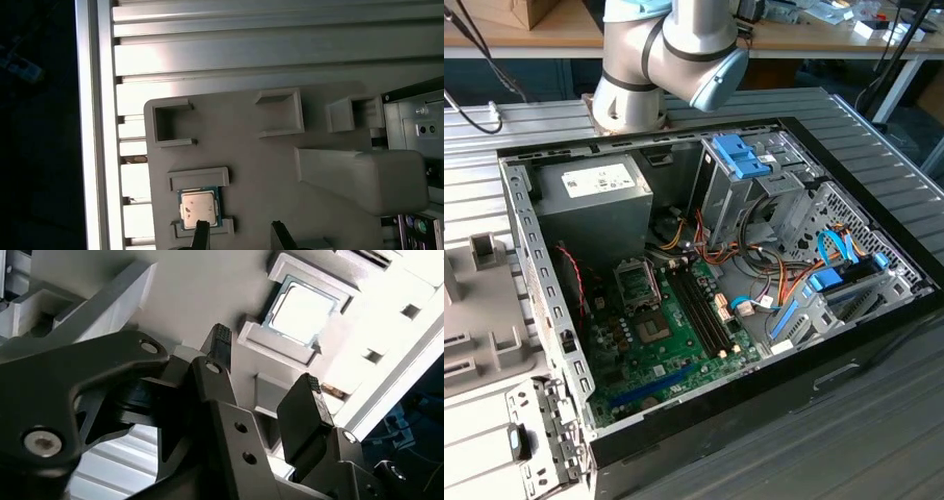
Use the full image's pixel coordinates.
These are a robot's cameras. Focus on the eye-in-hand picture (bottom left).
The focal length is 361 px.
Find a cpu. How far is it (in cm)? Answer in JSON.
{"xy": [303, 311], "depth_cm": 23.2}
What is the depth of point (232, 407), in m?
0.100
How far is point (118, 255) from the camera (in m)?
0.230
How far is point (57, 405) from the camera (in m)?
0.076
